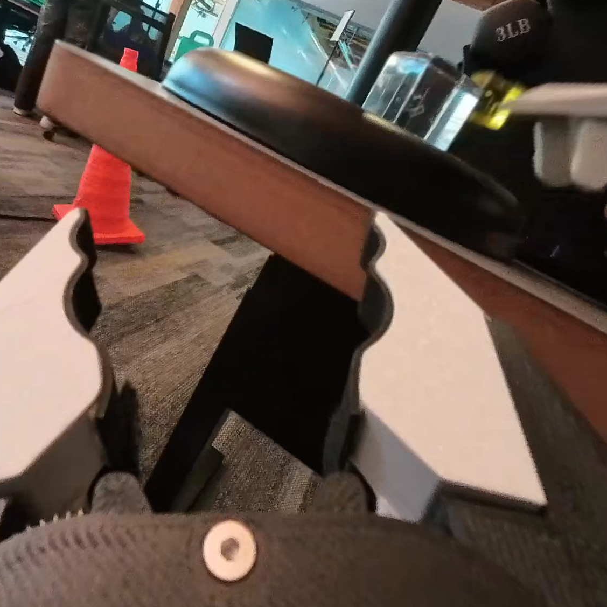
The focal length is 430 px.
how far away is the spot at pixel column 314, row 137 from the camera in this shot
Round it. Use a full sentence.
In camera coordinates, the spot at pixel column 314, row 137 has a depth of 18 cm.
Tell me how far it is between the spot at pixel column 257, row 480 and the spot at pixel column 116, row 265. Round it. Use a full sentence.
The spot at pixel column 116, row 265 lies at a distance from the spot at pixel column 257, row 480 of about 95 cm.
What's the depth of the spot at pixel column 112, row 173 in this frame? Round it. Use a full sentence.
The spot at pixel column 112, row 173 sits 148 cm from the camera.
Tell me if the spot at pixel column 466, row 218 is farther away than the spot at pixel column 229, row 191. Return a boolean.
True
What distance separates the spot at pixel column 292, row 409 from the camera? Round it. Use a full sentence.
Relative to the camera, the spot at pixel column 292, row 409 sits at a depth of 24 cm.
